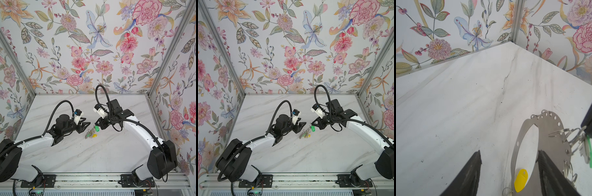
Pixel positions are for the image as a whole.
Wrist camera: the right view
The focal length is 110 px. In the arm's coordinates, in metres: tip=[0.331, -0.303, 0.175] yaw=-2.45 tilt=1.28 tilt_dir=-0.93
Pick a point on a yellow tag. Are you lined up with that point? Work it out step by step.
Yellow tag: pixel (521, 179)
Going straight down, the gripper lands at: (494, 191)
Error right in the picture ≈ 0.051 m
Error up in the picture ≈ 0.016 m
Picture right, in the arm's axes = (cos(yaw), sin(yaw)) = (cos(-2.45), sin(-2.45)) = (-0.770, -0.638)
Picture up, in the arm's axes = (-sin(yaw), cos(yaw)) = (0.638, -0.770)
Move = error right × picture right + error up × picture up = 0.051 × (-0.770, -0.638) + 0.016 × (0.638, -0.770) = (-0.029, -0.045) m
Goal = tip + move = (0.331, -0.303) + (-0.029, -0.045) = (0.302, -0.348) m
Distance to move = √((-0.029)² + (-0.045)²) = 0.054 m
Lined up (within 0.02 m)? 0.054 ≥ 0.02, so no
